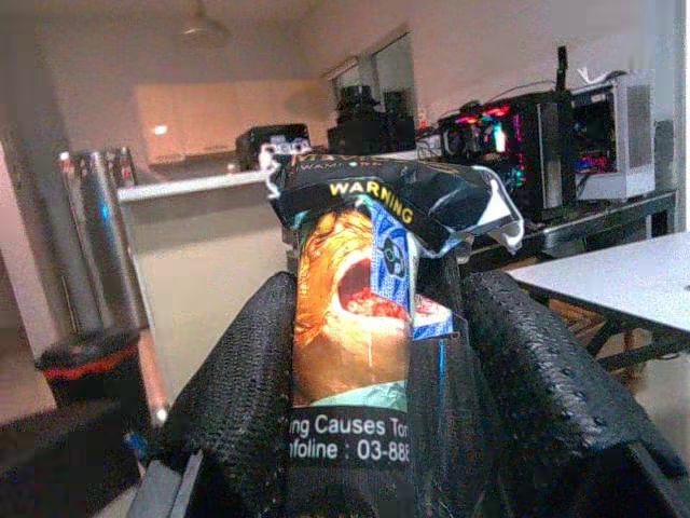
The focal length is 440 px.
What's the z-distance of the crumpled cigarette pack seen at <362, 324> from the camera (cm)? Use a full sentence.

The distance between the lens and the crumpled cigarette pack seen at <362, 324> is 7.6 cm.

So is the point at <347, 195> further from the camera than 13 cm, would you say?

no

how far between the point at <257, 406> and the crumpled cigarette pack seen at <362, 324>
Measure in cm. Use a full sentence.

Measured in 3D, the distance from the point at <257, 406> to the crumpled cigarette pack seen at <362, 324> is 2.2 cm.

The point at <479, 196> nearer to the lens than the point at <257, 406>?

no

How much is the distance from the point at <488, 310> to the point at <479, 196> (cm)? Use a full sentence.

The real-world distance between the point at <488, 310> and the point at <479, 196> is approximately 2.9 cm.

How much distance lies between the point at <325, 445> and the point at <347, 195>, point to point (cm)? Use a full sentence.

Between the point at <325, 445> and the point at <347, 195>, the distance is 5.0 cm.

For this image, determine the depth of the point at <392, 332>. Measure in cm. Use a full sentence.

The estimated depth of the point at <392, 332> from the camera is 7.8 cm.

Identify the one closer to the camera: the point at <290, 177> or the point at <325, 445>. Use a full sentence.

Weighing the point at <290, 177> against the point at <325, 445> for camera distance, the nearer is the point at <325, 445>.

